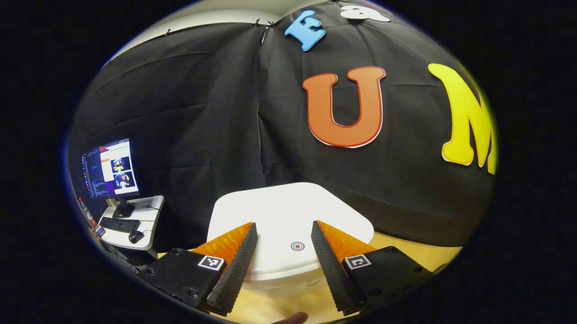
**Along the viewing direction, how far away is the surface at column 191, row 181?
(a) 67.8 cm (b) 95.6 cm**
a

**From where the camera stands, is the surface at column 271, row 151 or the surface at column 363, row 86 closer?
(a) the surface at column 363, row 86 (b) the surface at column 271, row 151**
a

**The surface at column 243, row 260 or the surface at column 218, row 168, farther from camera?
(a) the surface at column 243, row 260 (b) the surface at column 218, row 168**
b

